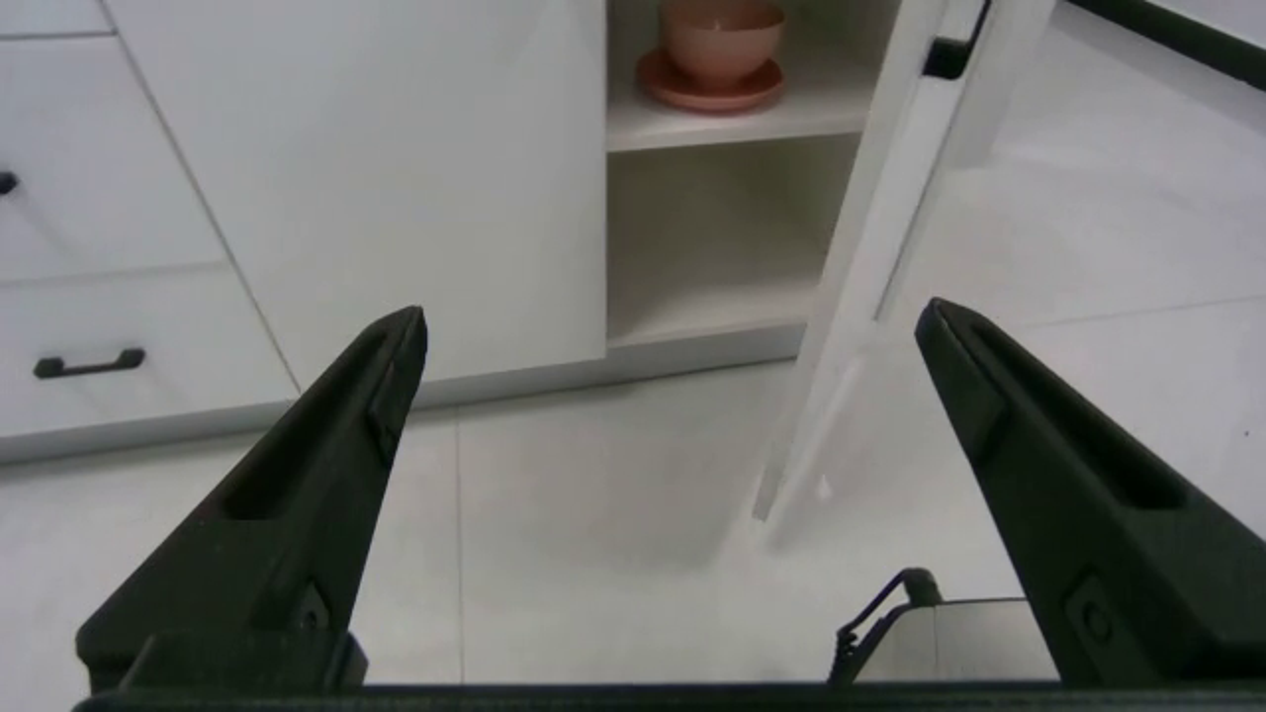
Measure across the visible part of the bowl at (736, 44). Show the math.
True span ≈ 12.9 cm
Edge pixels: (661, 44), (778, 44)
Span in pixels = 778 - 661 = 117 px
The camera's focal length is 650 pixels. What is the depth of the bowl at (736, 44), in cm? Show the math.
Distance from the camera = focal length * true span / span in pixels = 650 * 12.9 / 117 = 71.7 cm
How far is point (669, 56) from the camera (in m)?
0.748
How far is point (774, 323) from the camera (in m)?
0.911
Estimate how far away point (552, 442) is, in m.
0.887
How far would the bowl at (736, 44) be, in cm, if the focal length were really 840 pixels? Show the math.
Distance from the camera = focal length * true span / span in pixels = 840 * 12.9 / 117 = 92.6 cm
